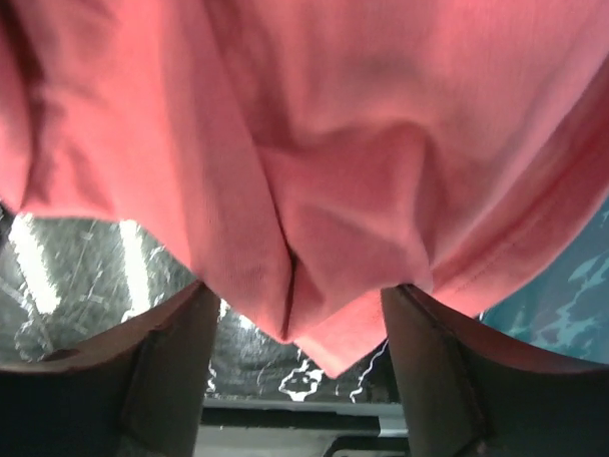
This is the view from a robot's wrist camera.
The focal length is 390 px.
Could you work out the distance between the spot at (491,439) and the spot at (216,156) in centimeters? Answer in a sentence.
Taking depth into account, the spot at (491,439) and the spot at (216,156) are 9.1 cm apart.
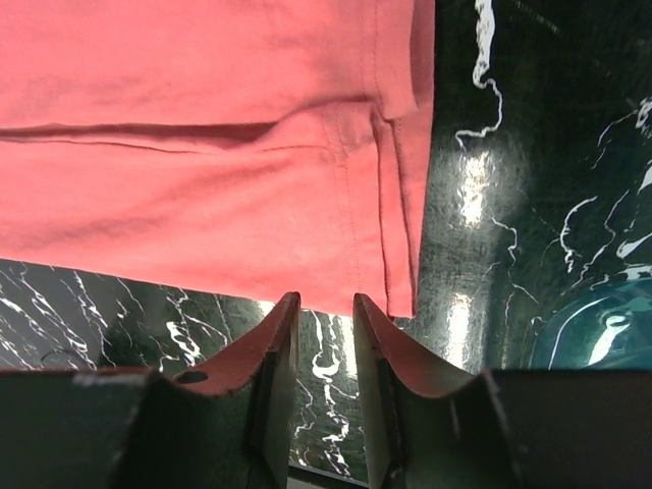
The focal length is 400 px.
Could you work out the distance between the spot at (272,424) and the spot at (600,58) in centimeters? Answer in a sentence.
Taking depth into account, the spot at (272,424) and the spot at (600,58) are 15.4 cm apart.
